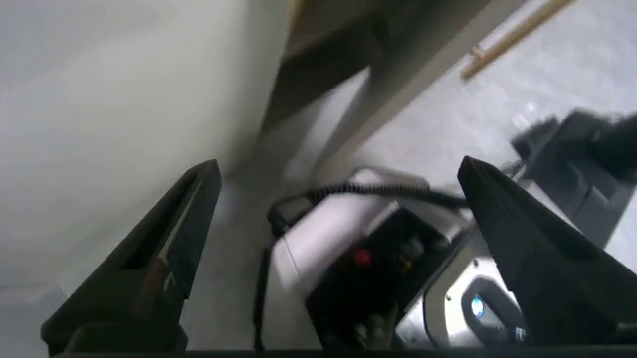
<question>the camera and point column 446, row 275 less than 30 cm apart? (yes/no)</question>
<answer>No</answer>
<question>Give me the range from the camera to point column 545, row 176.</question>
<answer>44.4 cm</answer>
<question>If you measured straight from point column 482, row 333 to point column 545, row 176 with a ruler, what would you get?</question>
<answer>23.8 cm</answer>
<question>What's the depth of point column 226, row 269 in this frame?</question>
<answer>69.2 cm</answer>
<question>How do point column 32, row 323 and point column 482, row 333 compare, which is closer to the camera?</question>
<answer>Point column 482, row 333</answer>
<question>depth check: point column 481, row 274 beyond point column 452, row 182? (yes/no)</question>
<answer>No</answer>
